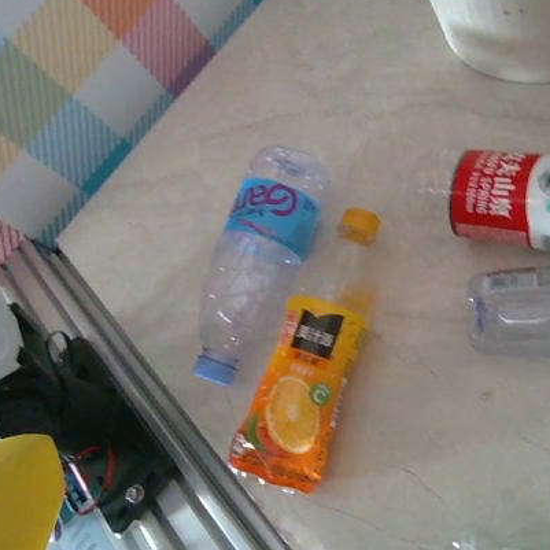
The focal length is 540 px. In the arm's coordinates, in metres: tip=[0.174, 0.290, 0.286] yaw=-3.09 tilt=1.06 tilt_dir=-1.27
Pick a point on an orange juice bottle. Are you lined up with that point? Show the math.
Orange juice bottle: pixel (301, 392)
Going straight down, the gripper lands at: (521, 544)
Error right in the picture ~ -0.115 m
Error up in the picture ~ 0.089 m
Picture right, in the arm's axes = (cos(yaw), sin(yaw)) = (cos(-3.09), sin(-3.09)) = (-0.999, -0.052)
Picture up, in the arm's axes = (-sin(yaw), cos(yaw)) = (0.052, -0.999)
Move = error right * picture right + error up * picture up = -0.115 * (-0.999, -0.052) + 0.089 * (0.052, -0.999) = (0.120, -0.083) m
New position = tip + move = (0.174, 0.290) + (0.120, -0.083) = (0.294, 0.207) m
Length of the move = sqrt(0.120**2 + (-0.083)**2) = 0.146 m
Lined up (within 0.02 m)? 0.146 >= 0.02, so no
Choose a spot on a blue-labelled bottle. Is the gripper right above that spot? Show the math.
Blue-labelled bottle: pixel (251, 255)
Going straight down, the gripper lands at: (521, 544)
Error right in the picture ~ -0.155 m
Error up in the picture ~ 0.201 m
Picture right, in the arm's axes = (cos(yaw), sin(yaw)) = (cos(-3.09), sin(-3.09)) = (-0.999, -0.052)
Picture up, in the arm's axes = (-sin(yaw), cos(yaw)) = (0.052, -0.999)
Move = error right * picture right + error up * picture up = -0.155 * (-0.999, -0.052) + 0.201 * (0.052, -0.999) = (0.165, -0.193) m
New position = tip + move = (0.174, 0.290) + (0.165, -0.193) = (0.339, 0.097) m
Length of the move = sqrt(0.165**2 + (-0.193)**2) = 0.254 m
Lined up (within 0.02 m)? 0.254 >= 0.02, so no
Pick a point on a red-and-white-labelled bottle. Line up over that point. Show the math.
Red-and-white-labelled bottle: pixel (534, 202)
Going straight down, the gripper lands at: (521, 544)
Error right in the picture ~ 0.051 m
Error up in the picture ~ 0.183 m
Picture right, in the arm's axes = (cos(yaw), sin(yaw)) = (cos(-3.09), sin(-3.09)) = (-0.999, -0.052)
Picture up, in the arm's axes = (-sin(yaw), cos(yaw)) = (0.052, -0.999)
Move = error right * picture right + error up * picture up = 0.051 * (-0.999, -0.052) + 0.183 * (0.052, -0.999) = (-0.041, -0.185) m
New position = tip + move = (0.174, 0.290) + (-0.041, -0.185) = (0.133, 0.105) m
Length of the move = sqrt((-0.041)**2 + (-0.185)**2) = 0.189 m
Lined up before the move (within 0.02 m)? 0.189 >= 0.02, so no
